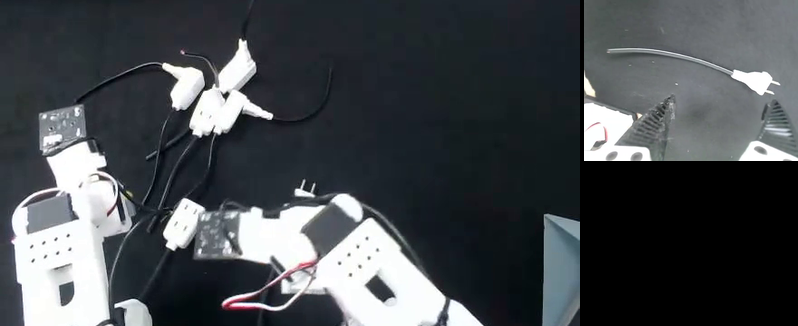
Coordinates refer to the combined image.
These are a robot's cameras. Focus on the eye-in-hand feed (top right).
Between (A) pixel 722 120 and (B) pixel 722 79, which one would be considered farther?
(A) pixel 722 120

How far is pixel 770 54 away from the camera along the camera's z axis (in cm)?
17.1

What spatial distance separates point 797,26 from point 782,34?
0.059 feet

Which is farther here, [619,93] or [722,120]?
[722,120]

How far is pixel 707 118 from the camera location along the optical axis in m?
0.198

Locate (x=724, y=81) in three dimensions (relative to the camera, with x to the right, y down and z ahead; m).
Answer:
(0.042, 0.004, 0.179)

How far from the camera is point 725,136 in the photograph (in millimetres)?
212

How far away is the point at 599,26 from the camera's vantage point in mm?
146

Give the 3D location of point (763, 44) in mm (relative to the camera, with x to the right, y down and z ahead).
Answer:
(80, -37, 166)

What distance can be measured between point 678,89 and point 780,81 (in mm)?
125

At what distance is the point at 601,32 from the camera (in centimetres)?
14.8

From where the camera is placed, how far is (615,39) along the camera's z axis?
15.2 centimetres

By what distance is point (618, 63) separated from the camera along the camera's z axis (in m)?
0.161

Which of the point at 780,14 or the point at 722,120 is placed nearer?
the point at 780,14

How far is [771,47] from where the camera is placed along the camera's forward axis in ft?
0.551

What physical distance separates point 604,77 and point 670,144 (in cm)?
12.1

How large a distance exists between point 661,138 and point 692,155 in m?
0.154
